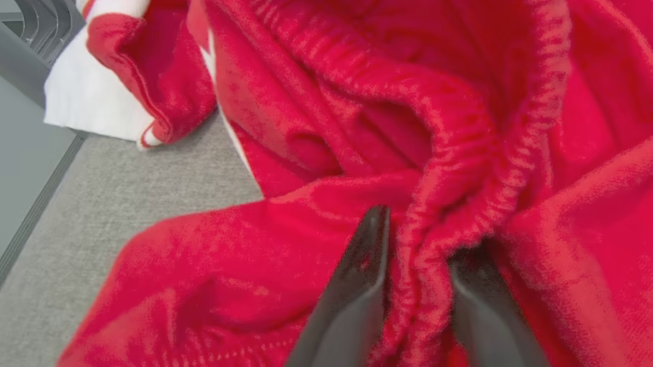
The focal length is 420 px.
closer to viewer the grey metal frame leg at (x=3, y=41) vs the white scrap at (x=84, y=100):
The white scrap
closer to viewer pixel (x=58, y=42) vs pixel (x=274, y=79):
Pixel (x=274, y=79)
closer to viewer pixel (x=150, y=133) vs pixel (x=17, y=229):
Pixel (x=150, y=133)
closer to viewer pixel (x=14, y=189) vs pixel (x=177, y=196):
Pixel (x=177, y=196)
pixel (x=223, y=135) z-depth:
168 mm
